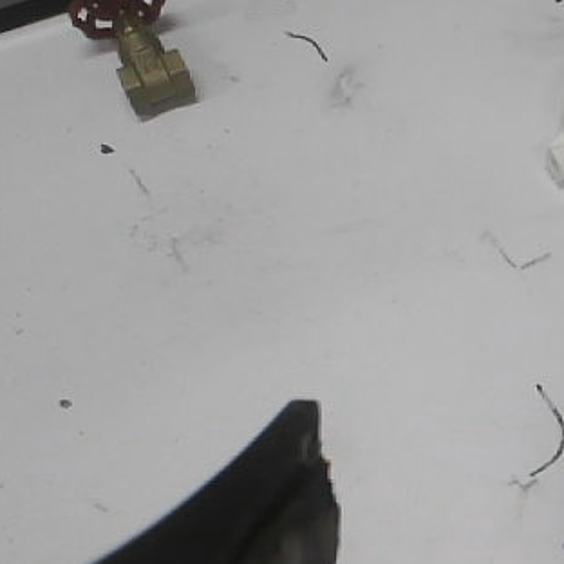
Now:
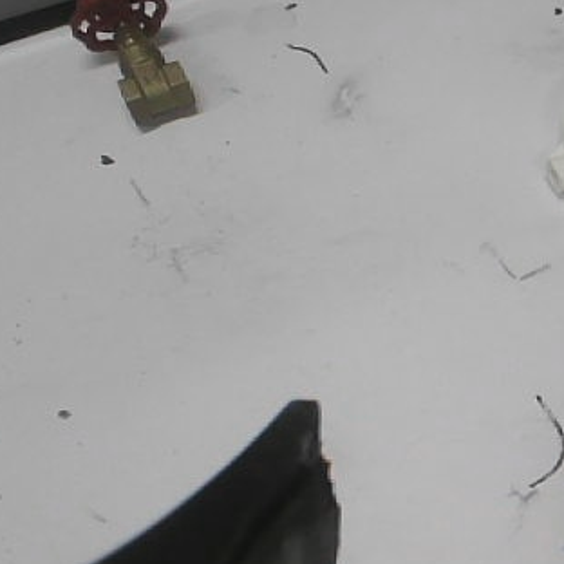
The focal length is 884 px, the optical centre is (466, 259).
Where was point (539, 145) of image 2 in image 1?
[540, 134]
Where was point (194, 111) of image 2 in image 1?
[193, 99]
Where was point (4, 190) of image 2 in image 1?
[3, 179]
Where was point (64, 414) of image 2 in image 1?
[65, 404]
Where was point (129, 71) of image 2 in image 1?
[128, 59]
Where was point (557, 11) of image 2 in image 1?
out of view
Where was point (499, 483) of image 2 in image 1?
[500, 472]
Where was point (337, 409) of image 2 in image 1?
[337, 400]
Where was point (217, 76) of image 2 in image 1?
[217, 65]
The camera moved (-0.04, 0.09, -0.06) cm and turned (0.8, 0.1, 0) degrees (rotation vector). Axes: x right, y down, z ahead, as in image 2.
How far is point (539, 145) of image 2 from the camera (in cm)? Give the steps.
Match in image 1: (540, 134)
Lens distortion: small
Corrected for the turn = (540, 134) rotated by (-0.8, -0.1, 0) degrees = (538, 147)
Disparity in y = 147 − 145 = 2 px, too small to triangulate
Depth by eye ≈ 47.3 cm
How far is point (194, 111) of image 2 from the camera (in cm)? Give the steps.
Match in image 1: (193, 99)
Lens distortion: small
Corrected for the turn = (193, 99) rotated by (-0.8, -0.1, 0) degrees = (192, 112)
Disparity in x = 192 − 194 = -2 px, too small to triangulate
Depth by eye ≈ 48.2 cm
